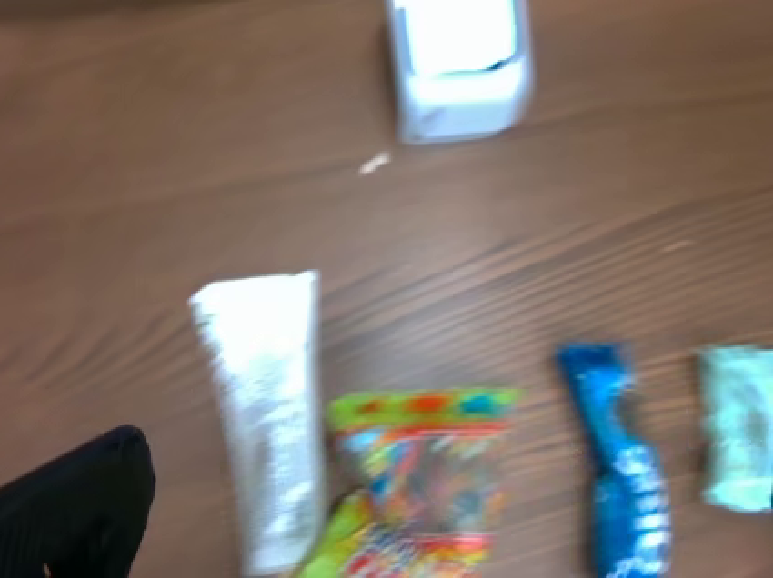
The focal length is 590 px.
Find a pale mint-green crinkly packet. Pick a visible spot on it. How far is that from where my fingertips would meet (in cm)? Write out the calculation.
Where the fingertips would meet: at (448, 462), depth: about 9.5 cm
Pale mint-green crinkly packet: at (753, 377), depth: about 44.4 cm
Forward = object depth - fingertip depth = 44.4 - 9.5 = 34.9 cm
Right of the fingertips: about 22.7 cm
Down from the fingertips: about 6.0 cm
Total distance = sqrt(forward^2 + right^2 + down^2) = sqrt(34.9^2 + 22.7^2 + 6.0^2) = 42.1 cm
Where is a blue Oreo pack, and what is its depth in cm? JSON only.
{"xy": [628, 515], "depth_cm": 39.7}
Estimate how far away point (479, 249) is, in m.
0.47
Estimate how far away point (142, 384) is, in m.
0.41
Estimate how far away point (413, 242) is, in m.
0.47
